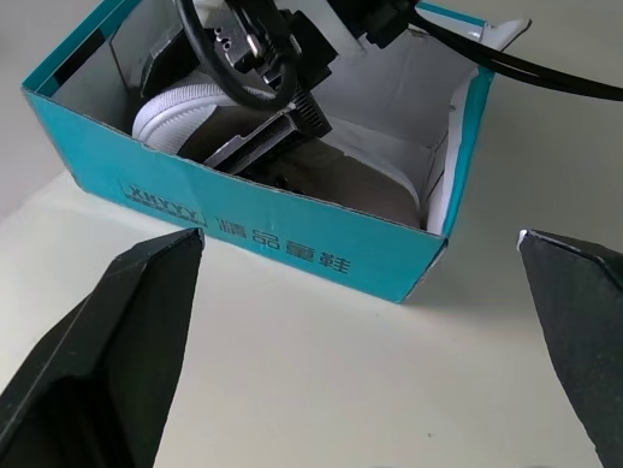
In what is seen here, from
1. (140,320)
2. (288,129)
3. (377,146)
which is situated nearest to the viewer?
(140,320)

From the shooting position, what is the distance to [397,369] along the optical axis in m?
0.252

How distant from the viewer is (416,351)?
25.7cm

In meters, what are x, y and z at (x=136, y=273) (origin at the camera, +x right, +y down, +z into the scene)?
(-0.027, 0.006, 0.074)

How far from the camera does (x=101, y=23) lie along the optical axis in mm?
253

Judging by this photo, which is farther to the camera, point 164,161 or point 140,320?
point 164,161

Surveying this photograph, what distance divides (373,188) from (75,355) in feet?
0.688

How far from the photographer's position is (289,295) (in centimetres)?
27.1

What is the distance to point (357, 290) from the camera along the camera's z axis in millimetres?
274

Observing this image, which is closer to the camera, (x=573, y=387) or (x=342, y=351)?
(x=573, y=387)

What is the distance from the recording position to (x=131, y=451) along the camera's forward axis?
6.8cm

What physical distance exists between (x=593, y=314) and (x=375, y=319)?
0.631 ft

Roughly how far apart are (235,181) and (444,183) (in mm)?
100

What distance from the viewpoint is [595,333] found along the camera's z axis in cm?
7.6

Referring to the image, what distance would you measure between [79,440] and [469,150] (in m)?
0.207

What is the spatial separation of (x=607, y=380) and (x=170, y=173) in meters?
0.211

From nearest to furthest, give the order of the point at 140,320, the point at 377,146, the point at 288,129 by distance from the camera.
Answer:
1. the point at 140,320
2. the point at 288,129
3. the point at 377,146

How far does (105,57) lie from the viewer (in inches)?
10.46

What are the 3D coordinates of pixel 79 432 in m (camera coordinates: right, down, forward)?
(-0.030, 0.026, 0.062)

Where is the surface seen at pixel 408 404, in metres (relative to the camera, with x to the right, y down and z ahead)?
(0.050, 0.088, 0.244)

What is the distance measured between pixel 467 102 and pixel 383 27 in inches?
2.44

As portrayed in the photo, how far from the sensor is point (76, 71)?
251mm
